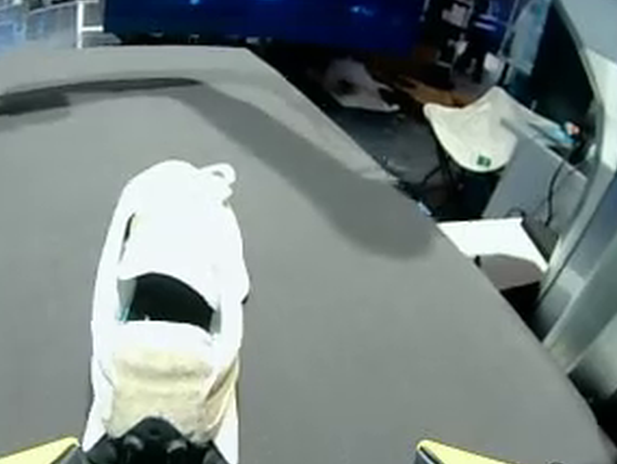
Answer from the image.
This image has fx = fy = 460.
pixel 390,215 z distance from camera = 534mm.
pixel 356,295 z distance from camera = 405mm.
pixel 159,16 distance from lens = 2135mm.
pixel 492,443 depth estimate = 304mm.
lens-to-pixel 382,122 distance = 3125mm.
pixel 496,165 depth value = 1965mm.
pixel 388,436 range from camera = 292mm.
point-to-point distance pixel 390,215–pixel 496,165 = 1649mm.
